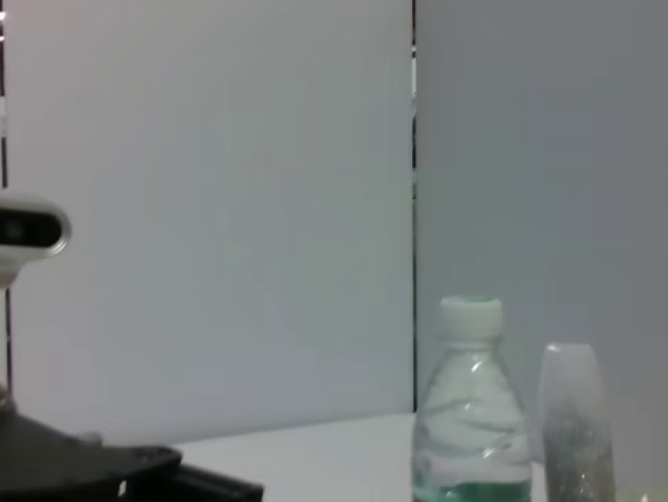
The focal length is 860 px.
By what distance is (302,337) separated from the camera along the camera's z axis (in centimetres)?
88.4

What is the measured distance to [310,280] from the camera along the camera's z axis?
88.4 centimetres

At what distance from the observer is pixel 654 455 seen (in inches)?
24.74

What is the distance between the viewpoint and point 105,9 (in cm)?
79.5

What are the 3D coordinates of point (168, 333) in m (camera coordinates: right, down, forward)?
(-0.158, 0.079, 0.834)

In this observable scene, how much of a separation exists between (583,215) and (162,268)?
1.289ft

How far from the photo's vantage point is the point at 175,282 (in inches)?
32.82

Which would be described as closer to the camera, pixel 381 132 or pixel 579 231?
pixel 579 231

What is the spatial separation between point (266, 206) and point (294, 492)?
0.29 m

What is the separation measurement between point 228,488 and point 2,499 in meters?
0.06

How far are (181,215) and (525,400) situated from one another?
364mm

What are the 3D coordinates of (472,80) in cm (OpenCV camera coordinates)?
(13.3, -16.3, 81.7)

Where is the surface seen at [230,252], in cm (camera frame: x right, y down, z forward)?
(-10.1, 0.1, 85.2)

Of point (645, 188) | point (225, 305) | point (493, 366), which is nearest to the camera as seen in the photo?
point (493, 366)

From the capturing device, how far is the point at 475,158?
0.82 m

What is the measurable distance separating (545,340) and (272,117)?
34.5 centimetres

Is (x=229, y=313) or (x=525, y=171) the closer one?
(x=525, y=171)

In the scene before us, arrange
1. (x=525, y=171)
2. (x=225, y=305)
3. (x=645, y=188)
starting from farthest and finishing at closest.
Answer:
(x=225, y=305) > (x=525, y=171) > (x=645, y=188)

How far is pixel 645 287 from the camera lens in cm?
62.8

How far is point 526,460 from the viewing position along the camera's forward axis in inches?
16.38

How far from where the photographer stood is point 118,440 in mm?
821

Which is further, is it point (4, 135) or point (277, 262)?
point (277, 262)

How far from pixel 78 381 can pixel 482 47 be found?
1.590 ft
